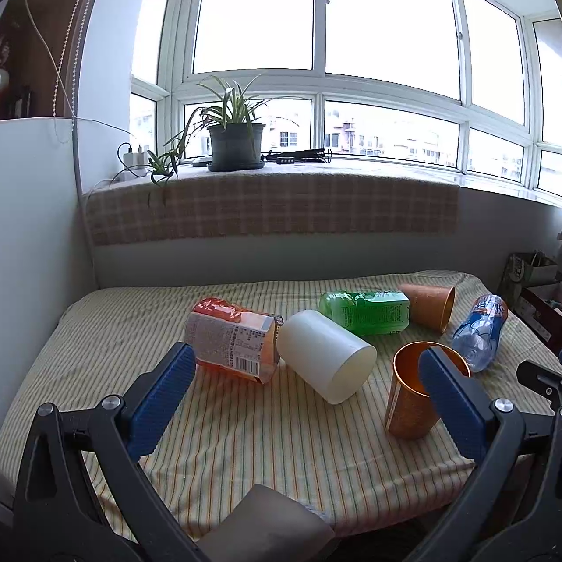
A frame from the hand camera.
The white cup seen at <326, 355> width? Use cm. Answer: About 6.7 centimeters.
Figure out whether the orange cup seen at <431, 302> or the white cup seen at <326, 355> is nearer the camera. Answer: The white cup.
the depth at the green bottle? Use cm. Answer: About 34.2 centimeters.
